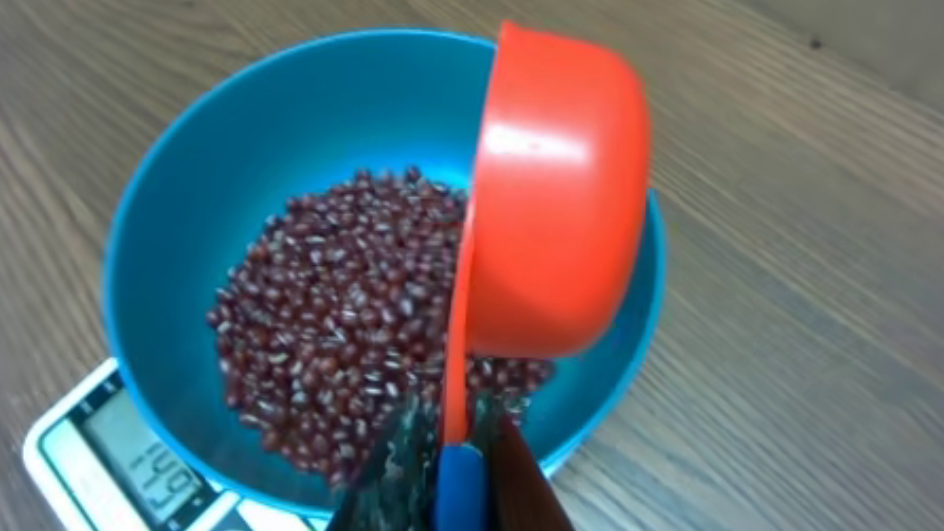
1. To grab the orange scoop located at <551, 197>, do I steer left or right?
right
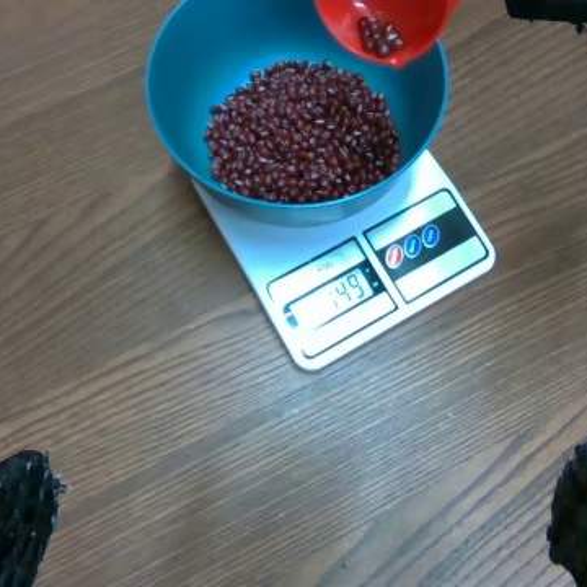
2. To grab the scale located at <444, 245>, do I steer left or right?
right
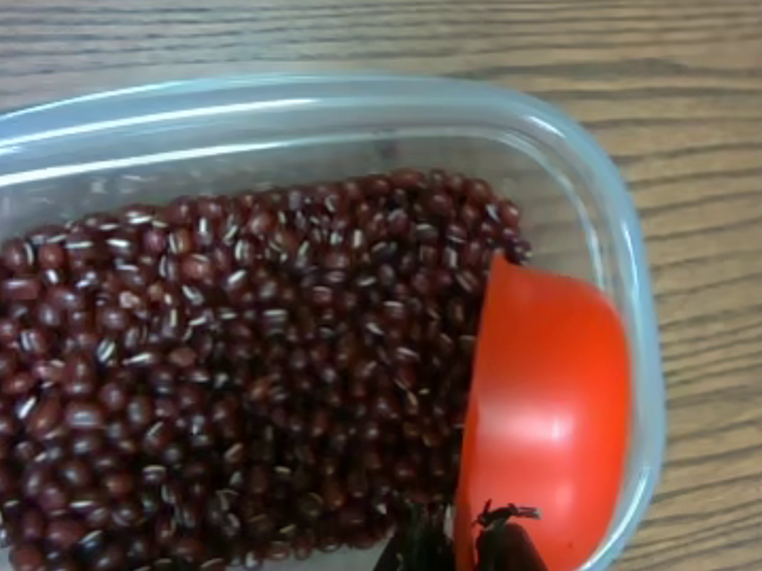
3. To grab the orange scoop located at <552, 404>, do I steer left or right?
right
